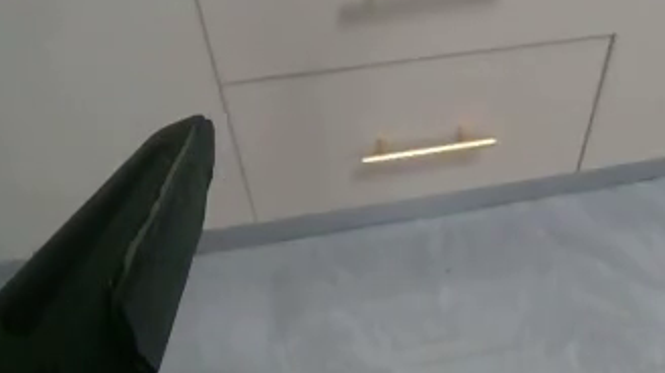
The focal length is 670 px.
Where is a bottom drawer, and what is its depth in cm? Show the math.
Position in the image: (422, 112)
Opposite edges: (245, 153), (592, 102)
Size in the image = √((592 − 245)² + (153 − 102)²) = 351 px
Physical size ≈ 42.4 cm
Distance = focal length × physical size ÷ size in the image = 670 × 42.4 ÷ 351 = 80.9 cm
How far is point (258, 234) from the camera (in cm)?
86.0
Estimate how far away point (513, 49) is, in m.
0.731
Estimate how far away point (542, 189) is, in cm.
94.1
